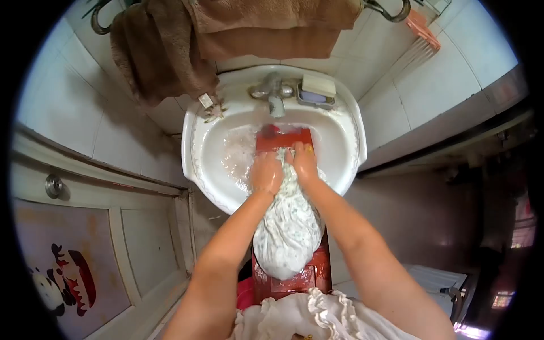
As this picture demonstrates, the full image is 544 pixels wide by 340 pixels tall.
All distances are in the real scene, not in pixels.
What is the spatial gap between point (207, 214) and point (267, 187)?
3.148 feet

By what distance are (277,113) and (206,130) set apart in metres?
0.221

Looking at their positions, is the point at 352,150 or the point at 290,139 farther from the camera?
the point at 290,139

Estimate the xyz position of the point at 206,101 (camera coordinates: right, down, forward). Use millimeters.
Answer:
(-193, -197, 416)

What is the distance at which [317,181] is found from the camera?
1.354 ft

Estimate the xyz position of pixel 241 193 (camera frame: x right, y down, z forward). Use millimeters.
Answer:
(-107, 57, 515)

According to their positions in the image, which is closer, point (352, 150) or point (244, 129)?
point (352, 150)

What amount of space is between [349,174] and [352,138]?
0.383ft

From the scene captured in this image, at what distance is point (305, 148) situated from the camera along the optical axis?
0.471 meters

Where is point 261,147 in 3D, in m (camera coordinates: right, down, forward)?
(-0.052, -0.086, 0.554)

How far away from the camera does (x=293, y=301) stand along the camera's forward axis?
265 millimetres

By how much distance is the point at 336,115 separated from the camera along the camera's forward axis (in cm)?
54.1

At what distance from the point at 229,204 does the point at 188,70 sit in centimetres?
35.8

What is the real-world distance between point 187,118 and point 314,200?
41.3 cm

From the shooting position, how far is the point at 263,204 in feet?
1.298

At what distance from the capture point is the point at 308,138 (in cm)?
58.6

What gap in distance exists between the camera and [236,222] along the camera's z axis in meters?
0.331

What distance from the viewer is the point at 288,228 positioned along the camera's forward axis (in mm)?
376

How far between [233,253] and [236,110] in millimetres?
412

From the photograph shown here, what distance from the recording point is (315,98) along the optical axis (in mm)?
506
